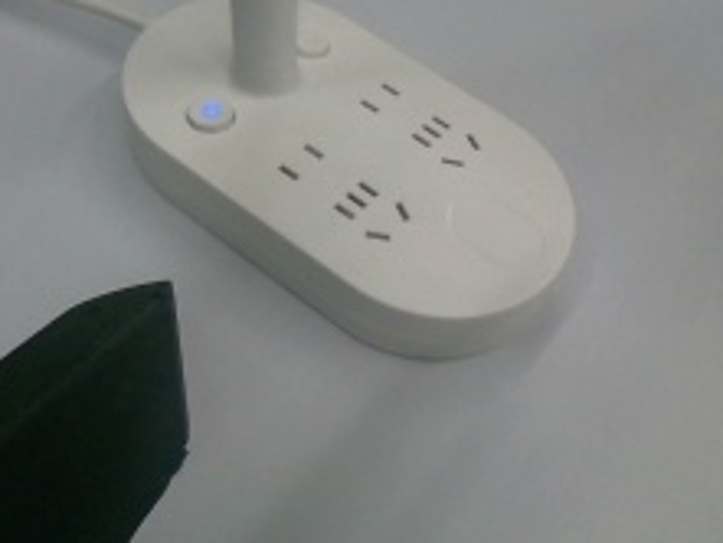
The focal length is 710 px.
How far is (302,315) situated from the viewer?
0.821ft

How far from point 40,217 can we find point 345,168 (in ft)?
0.356

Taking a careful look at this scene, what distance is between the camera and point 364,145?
254mm

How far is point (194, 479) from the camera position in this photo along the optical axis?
218 mm

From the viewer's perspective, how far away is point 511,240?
0.779 ft

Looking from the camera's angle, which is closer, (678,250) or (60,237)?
(60,237)

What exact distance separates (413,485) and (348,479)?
20 mm

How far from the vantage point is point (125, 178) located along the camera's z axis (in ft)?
0.901

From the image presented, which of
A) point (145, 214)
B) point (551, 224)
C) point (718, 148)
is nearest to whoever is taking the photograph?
point (551, 224)

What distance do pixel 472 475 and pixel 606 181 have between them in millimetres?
146

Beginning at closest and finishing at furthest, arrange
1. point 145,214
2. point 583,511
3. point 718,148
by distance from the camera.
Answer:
point 583,511 < point 145,214 < point 718,148

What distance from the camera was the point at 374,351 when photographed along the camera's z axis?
246 millimetres

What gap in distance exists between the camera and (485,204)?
0.805ft

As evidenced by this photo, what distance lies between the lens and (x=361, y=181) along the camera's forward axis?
0.806 ft

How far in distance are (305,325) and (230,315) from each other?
2.5 cm

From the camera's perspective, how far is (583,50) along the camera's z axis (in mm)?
345

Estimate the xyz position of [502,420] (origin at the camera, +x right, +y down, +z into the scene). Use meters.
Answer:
(0.048, 0.050, 0.236)

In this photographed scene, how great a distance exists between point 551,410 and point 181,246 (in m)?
0.142

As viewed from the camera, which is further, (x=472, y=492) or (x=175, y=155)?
(x=175, y=155)

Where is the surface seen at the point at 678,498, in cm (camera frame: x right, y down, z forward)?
(10.6, 7.6, 22.6)

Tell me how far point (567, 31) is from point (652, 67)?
0.047 metres

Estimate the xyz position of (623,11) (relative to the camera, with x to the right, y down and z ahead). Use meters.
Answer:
(0.141, -0.140, 0.366)
